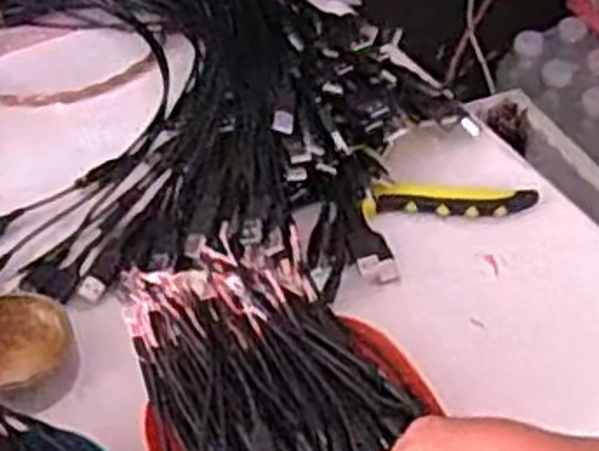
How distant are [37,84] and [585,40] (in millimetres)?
696

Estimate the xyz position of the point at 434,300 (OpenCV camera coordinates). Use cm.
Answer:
(7.6, 4.2, 58.5)

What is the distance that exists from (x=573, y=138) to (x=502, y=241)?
0.547 meters

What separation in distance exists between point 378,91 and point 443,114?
0.044 metres

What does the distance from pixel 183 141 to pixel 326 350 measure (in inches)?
8.11

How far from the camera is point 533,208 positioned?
0.623 meters

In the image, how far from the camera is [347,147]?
0.607 metres

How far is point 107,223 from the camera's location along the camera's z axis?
24.23 inches

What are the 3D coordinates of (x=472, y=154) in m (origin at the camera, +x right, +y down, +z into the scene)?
(0.108, -0.045, 0.653)

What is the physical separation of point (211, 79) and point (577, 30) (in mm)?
654

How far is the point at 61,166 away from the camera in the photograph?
2.174ft

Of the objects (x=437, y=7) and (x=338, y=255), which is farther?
(x=437, y=7)

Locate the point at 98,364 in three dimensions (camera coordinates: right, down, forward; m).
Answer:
(-0.107, 0.074, 0.541)

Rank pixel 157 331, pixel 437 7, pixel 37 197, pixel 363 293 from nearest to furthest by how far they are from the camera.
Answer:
pixel 157 331
pixel 363 293
pixel 37 197
pixel 437 7

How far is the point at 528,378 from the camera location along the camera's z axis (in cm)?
55.2

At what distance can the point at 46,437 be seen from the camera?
485 millimetres

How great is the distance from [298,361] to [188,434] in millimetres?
62

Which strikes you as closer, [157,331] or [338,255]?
[157,331]

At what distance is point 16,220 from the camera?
62.8 cm

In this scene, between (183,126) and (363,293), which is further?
(183,126)

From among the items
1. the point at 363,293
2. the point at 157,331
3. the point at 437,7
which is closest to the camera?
the point at 157,331

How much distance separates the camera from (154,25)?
29.56 inches

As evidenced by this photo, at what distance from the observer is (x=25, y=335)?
1.817ft
